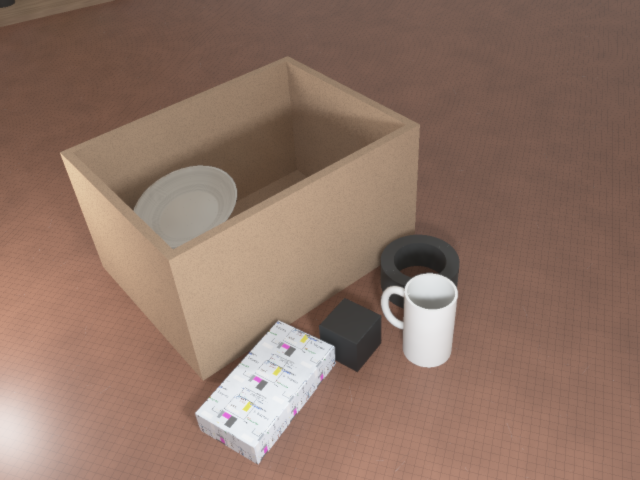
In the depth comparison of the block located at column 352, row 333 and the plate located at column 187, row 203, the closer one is the block.
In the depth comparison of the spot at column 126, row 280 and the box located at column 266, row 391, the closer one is the box located at column 266, row 391.
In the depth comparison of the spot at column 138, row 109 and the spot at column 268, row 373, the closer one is the spot at column 268, row 373.
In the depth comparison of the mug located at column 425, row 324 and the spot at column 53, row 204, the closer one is the mug located at column 425, row 324.
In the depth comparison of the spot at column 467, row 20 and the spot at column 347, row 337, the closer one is the spot at column 347, row 337.
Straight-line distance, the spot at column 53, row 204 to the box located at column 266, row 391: 61 centimeters.
